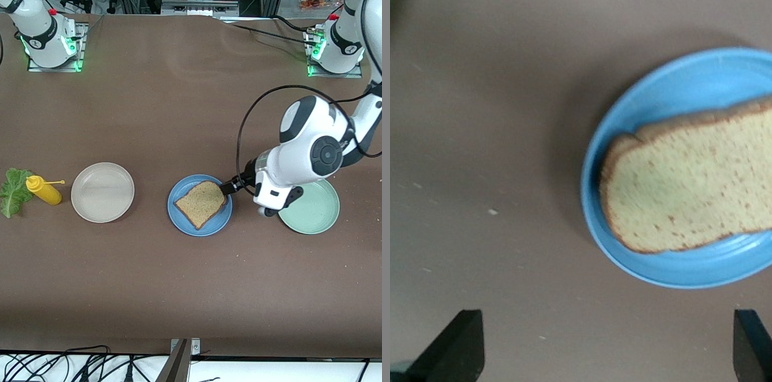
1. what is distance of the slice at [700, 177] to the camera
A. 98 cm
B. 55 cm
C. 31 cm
C
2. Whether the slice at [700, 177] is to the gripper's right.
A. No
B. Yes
B
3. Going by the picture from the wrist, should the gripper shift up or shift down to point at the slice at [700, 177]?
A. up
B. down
A
